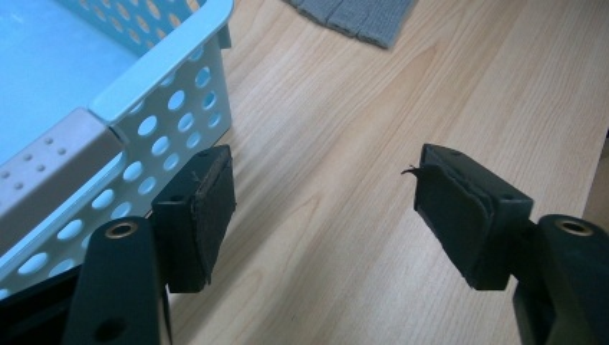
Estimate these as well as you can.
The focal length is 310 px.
(1) Is the spot at (361, 291) nearer than 3 inches to the camera or not? True or false?
Solution: False
(2) Report the depth value at the spot at (29, 43).
Solution: 7.8 inches
(3) What is the distance between the spot at (177, 148) and the cloth at (355, 17), measured point to point?
Solution: 6.3 inches
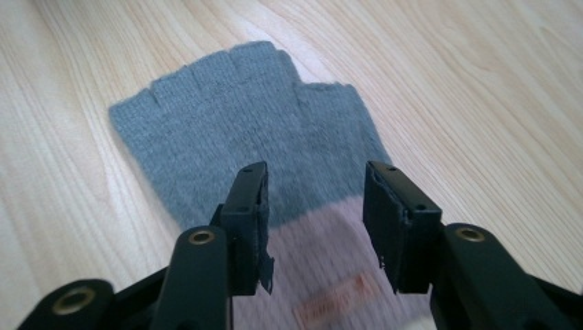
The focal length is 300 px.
(4) Is the spot at (443, 299) nearer than 2.1 inches to the camera or not? True or false?
Solution: False
(5) Report the depth value at the grey glove at (239, 129).
Solution: 5.9 inches
(6) What is the distance between the grey glove at (239, 129) and the spot at (457, 250), measured point to point?
Solution: 4.4 inches
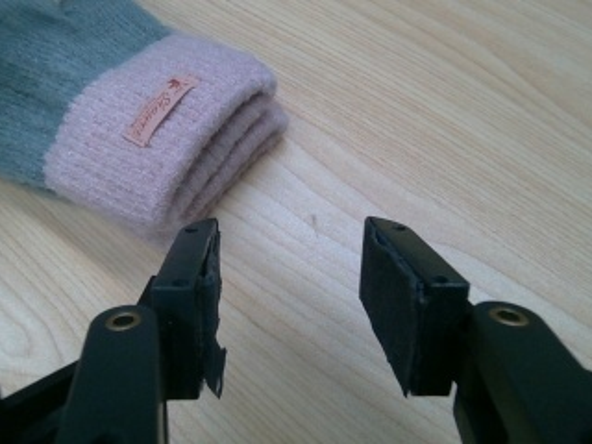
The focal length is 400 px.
(7) Is the pink cuff at (147, 130) nearer than 10 inches to the camera or not? True or false?
Solution: True
(8) Report the depth value at the spot at (554, 52).
Solution: 8.5 inches
(9) What is the distance between the pink cuff at (147, 130) and the spot at (289, 337), measured point to point?
Solution: 3.4 inches
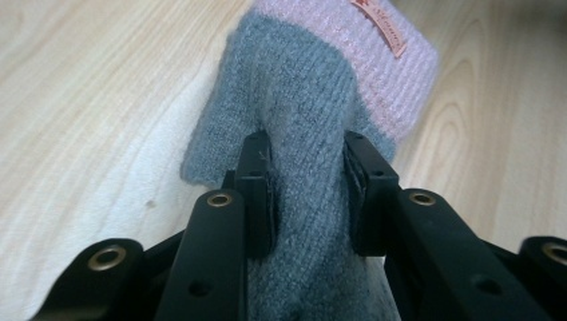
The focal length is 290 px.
(10) Is the spot at (130, 206) nearer than 6.6 inches to the camera or not? True or false?
Solution: True
(11) Report the depth value at the spot at (372, 229).
Solution: 3.0 inches
(12) What is the distance between the fuzzy knitted wool mitten at (301, 121) and the spot at (130, 206), measured point to point?
Solution: 3.7 inches
